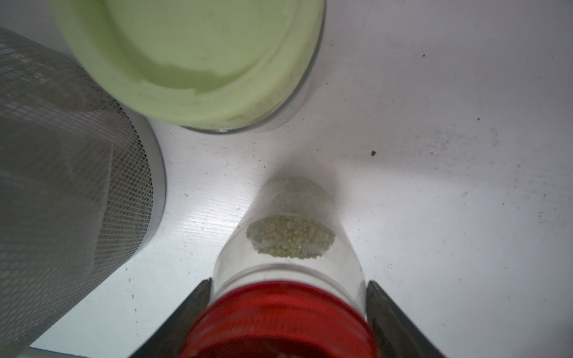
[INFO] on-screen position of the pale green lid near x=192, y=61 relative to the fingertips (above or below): above
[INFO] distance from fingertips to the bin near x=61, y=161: 13 cm
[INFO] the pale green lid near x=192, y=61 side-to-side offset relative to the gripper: left by 3 cm
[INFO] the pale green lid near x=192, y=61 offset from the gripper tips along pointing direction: 1 cm
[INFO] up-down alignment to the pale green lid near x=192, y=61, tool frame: up by 9 cm
